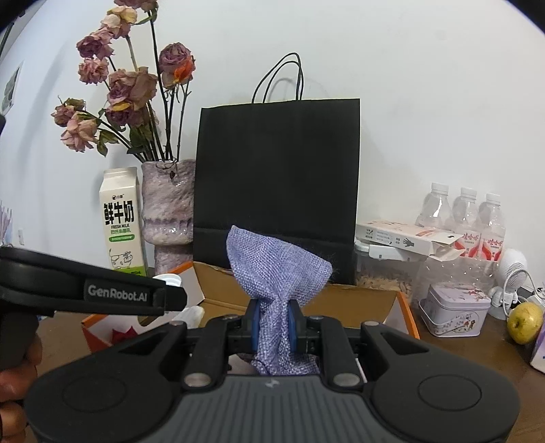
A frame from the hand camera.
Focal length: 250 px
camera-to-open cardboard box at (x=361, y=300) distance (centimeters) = 33
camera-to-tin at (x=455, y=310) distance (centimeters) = 29
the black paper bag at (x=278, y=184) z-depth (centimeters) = 35
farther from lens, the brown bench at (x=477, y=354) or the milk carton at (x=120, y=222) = milk carton
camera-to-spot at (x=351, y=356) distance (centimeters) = 7
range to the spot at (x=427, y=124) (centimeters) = 36
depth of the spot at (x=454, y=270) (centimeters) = 36
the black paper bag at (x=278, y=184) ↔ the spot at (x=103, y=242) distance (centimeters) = 60
